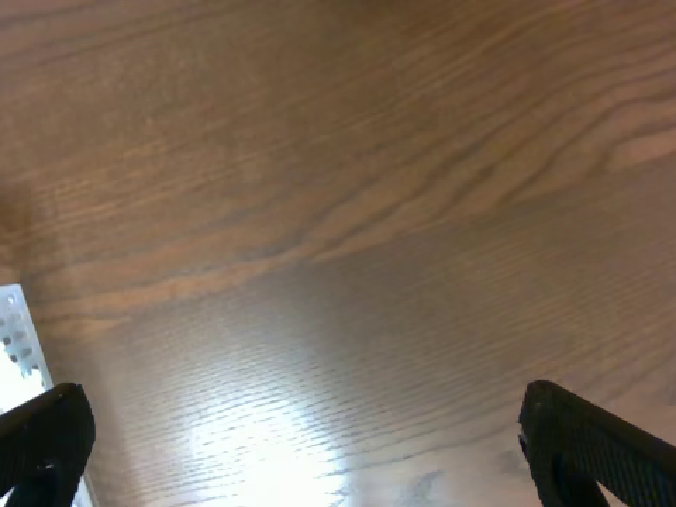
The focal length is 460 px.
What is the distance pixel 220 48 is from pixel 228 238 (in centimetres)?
13.6

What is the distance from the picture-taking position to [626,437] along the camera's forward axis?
7.2 cm

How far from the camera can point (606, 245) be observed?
1.135 ft

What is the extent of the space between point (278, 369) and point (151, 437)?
11.3cm

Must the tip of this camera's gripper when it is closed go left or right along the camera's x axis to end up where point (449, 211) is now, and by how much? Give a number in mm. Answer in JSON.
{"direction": "right", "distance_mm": 88}

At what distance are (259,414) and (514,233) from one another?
0.231 meters

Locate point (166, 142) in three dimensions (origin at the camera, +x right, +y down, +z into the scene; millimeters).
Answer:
(-125, -80, 322)

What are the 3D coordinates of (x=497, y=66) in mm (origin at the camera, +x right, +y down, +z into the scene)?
(112, -131, 331)

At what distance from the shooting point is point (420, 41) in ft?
1.070

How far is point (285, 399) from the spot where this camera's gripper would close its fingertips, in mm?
262

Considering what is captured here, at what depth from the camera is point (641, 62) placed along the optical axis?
33.6cm

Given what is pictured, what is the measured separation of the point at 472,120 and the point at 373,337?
0.171 meters

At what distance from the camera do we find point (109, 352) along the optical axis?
1.091 ft

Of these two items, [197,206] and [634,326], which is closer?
[197,206]

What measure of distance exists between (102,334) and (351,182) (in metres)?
0.219

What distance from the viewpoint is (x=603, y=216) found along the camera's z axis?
1.129ft

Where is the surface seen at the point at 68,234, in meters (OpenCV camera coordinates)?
(-0.201, -0.014, 0.323)

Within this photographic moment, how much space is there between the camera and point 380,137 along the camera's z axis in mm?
330

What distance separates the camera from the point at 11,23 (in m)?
0.308

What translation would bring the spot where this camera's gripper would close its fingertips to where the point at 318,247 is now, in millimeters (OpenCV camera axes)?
(-6, -39, 240)

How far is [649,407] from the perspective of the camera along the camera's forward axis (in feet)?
1.175

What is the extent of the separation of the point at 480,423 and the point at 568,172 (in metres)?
0.194

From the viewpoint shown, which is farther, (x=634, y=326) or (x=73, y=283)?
(x=634, y=326)

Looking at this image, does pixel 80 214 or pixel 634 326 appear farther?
pixel 634 326

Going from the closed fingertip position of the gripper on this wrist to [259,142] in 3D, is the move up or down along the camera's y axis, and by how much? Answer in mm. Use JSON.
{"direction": "up", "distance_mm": 114}
